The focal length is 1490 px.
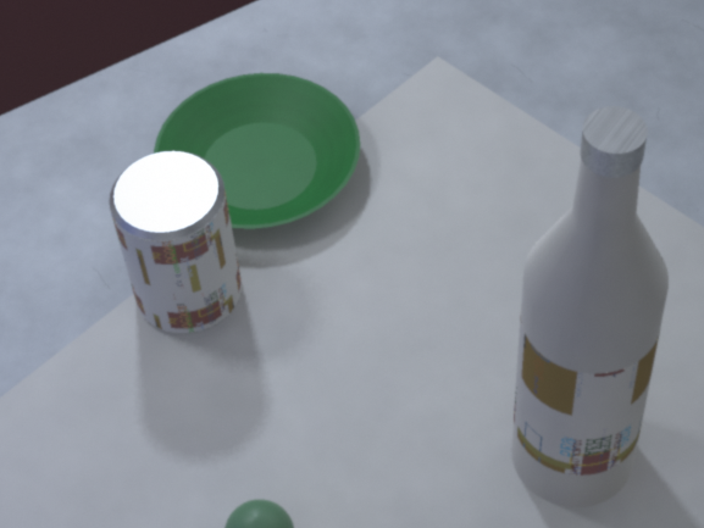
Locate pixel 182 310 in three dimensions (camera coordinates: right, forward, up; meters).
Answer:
(-0.112, 0.987, -0.031)

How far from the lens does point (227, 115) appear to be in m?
1.121

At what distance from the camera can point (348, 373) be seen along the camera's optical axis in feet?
3.240

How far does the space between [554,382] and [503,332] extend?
18.3 cm

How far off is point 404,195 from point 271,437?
21.8 centimetres

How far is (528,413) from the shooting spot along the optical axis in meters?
0.867

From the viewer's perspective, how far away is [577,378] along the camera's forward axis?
2.648 feet

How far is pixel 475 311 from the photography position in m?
1.013

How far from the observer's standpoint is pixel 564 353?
0.794 metres

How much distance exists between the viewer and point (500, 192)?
3.527ft

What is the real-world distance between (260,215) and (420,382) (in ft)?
0.578

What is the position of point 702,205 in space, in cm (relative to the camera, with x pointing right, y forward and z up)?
(24.7, 105.9, 4.1)

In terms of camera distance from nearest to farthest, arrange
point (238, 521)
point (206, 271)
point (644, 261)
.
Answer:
1. point (644, 261)
2. point (238, 521)
3. point (206, 271)

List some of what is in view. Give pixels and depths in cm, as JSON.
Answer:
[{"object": "can", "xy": [177, 240], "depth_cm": 92.9}, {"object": "bottle", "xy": [589, 326], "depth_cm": 77.1}, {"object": "plate", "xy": [267, 144], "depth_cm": 110.9}]

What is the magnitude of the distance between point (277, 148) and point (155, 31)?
0.323 metres

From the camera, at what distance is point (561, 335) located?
2.570 feet

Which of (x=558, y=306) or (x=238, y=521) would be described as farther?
(x=238, y=521)

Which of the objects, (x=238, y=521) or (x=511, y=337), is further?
(x=511, y=337)
